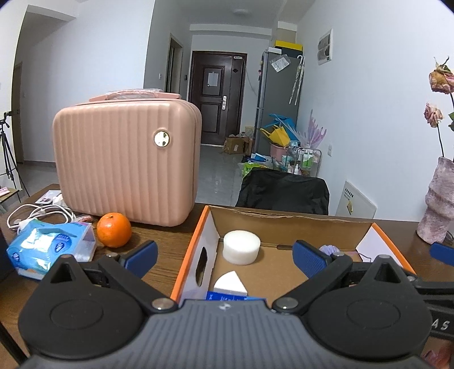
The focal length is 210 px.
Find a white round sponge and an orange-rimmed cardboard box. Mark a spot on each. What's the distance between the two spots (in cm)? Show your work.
White round sponge: at (241, 245), depth ≈ 32.6 cm
Orange-rimmed cardboard box: at (273, 274), depth ≈ 31.0 cm
Difference in the image plane ≈ 6.8 cm
Depth difference = 32.6 − 31.0 = 1.6 cm
Total distance = √(difference in the image plane² + depth difference²) = √(6.8² + 1.6²) = 7.0 cm
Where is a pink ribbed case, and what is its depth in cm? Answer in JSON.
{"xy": [112, 167], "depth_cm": 33.8}
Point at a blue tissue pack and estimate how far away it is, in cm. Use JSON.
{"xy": [56, 240], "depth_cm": 22.7}
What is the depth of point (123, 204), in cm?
36.7
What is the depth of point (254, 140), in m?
3.04
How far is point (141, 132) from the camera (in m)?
0.32
